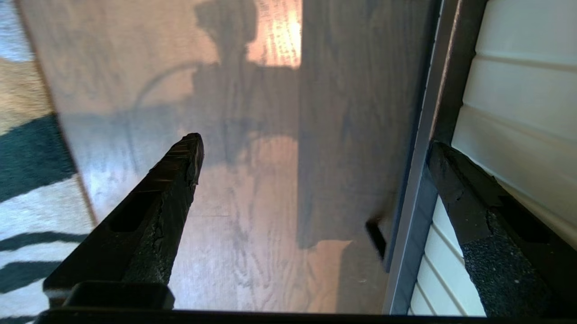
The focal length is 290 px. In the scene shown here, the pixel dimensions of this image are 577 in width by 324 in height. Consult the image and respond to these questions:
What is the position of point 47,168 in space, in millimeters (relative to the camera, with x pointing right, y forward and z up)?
(-347, 412, -7)

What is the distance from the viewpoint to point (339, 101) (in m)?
0.401

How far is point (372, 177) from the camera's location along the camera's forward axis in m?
0.454

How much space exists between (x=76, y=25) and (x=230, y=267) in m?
0.417

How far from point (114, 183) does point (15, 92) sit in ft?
0.535

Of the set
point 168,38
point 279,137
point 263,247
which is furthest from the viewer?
point 263,247

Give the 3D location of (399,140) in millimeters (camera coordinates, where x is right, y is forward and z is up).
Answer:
(163, 431, 34)

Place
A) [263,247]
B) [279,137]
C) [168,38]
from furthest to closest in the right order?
1. [263,247]
2. [279,137]
3. [168,38]

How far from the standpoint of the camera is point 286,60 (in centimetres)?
37.5

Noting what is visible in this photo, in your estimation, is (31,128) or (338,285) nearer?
(31,128)

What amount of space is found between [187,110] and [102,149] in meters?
0.139

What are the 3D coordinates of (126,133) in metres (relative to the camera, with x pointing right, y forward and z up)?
(-0.229, 0.404, 0.042)

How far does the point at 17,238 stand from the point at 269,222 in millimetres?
398

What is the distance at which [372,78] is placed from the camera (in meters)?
0.391

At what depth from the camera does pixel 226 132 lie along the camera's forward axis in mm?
411

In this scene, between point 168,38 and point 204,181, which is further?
point 204,181

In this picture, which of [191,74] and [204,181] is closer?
[191,74]

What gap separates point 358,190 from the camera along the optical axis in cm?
46.2

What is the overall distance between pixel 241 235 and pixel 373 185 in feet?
0.761

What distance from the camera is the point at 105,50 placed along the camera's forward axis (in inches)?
14.13

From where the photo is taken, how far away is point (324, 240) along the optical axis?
500 mm

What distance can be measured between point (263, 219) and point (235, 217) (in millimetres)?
44

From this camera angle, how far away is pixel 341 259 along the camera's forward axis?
52.0 centimetres
